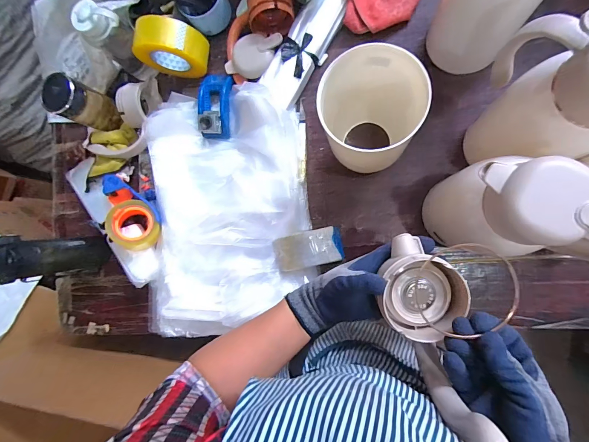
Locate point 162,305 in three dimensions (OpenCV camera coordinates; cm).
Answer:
(-26.6, 17.0, 62.8)

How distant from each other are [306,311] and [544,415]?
0.239 meters

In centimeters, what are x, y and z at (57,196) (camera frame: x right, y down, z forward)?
(-49.9, -5.2, 65.7)

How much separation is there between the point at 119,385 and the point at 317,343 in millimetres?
768

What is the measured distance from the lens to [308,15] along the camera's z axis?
1.914 feet

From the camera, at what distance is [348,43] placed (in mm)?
613

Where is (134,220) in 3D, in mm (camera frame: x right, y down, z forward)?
(-321, -1, 626)

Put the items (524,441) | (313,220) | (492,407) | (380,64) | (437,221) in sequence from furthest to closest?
(313,220) > (437,221) > (380,64) > (492,407) > (524,441)

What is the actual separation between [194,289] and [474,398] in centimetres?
47.9

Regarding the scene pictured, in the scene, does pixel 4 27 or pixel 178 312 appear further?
pixel 4 27

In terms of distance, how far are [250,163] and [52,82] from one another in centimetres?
34.9

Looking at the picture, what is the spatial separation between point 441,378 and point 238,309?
0.358m

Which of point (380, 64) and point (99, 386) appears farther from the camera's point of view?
point (99, 386)

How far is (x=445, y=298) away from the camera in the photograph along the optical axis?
34.2cm

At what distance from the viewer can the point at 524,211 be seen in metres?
0.303

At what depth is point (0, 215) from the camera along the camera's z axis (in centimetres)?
78.0

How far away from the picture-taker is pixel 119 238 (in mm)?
583

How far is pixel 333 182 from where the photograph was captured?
618 mm

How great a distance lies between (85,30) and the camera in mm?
531

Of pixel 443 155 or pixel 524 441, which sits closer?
pixel 524 441

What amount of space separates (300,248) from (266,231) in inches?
3.09

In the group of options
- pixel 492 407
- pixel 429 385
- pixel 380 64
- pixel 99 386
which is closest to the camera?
pixel 492 407

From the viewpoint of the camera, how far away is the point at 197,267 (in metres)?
0.599
